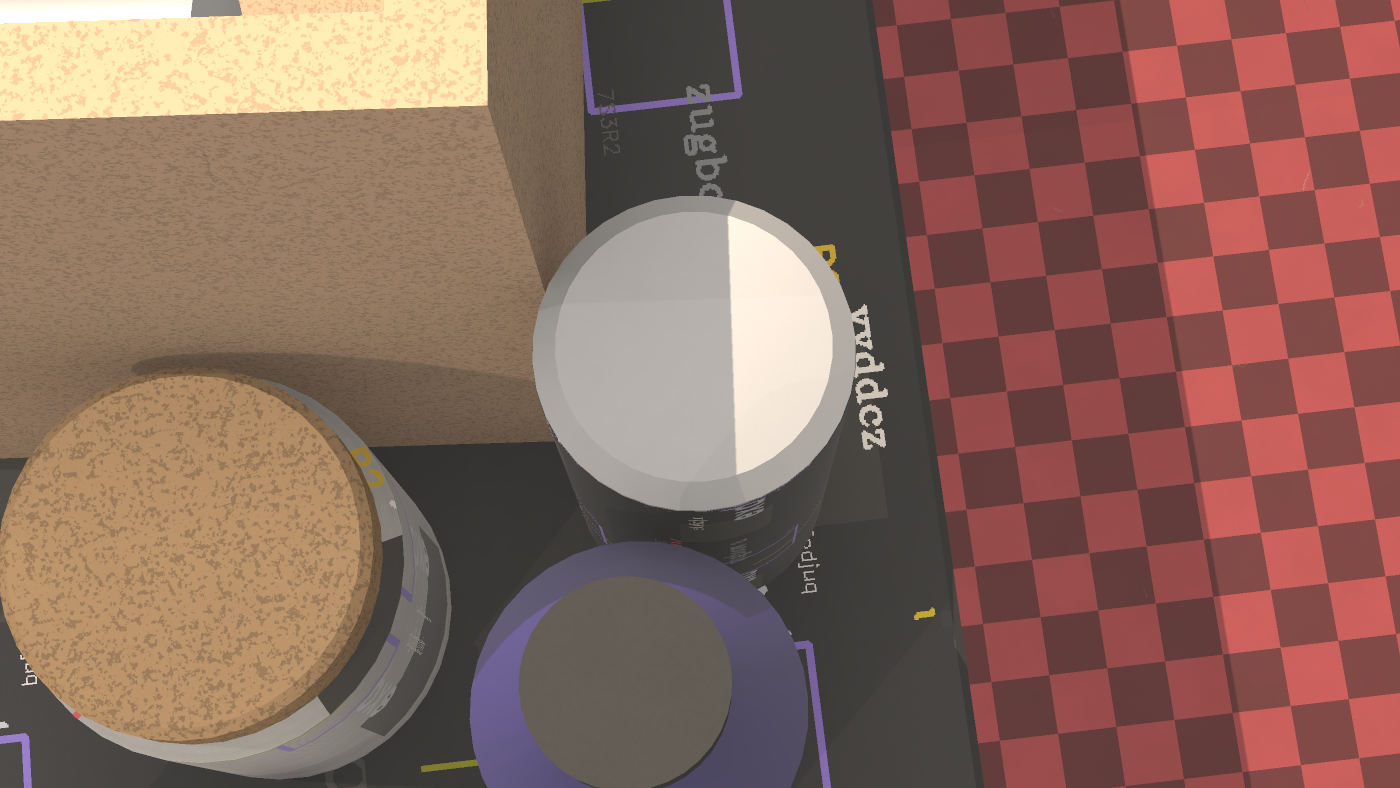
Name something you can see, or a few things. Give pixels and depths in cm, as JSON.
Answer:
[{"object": "jar", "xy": [223, 576], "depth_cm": 38.8}, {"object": "bottle", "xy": [639, 678], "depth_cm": 31.2}]

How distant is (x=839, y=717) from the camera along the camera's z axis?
479 millimetres

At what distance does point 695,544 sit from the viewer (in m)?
0.39

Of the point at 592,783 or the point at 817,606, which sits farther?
the point at 817,606

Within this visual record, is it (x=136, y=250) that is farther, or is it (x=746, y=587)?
(x=746, y=587)

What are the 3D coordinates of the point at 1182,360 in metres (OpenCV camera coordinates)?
(0.294, -0.020, 1.353)

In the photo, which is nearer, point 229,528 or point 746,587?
point 746,587

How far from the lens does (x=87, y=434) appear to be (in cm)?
39.3

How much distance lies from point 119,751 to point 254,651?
111mm

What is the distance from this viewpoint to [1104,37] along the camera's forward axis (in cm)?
139.7

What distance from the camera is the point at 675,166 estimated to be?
0.51 metres

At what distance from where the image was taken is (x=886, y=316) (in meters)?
0.50

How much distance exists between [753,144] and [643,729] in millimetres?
223

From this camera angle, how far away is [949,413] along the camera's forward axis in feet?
4.42

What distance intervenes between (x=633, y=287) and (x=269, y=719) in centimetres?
10.1

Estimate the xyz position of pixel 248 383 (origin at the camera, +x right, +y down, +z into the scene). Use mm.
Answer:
(-80, -2, 395)

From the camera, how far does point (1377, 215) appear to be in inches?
53.96

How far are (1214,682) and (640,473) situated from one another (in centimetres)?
101.9
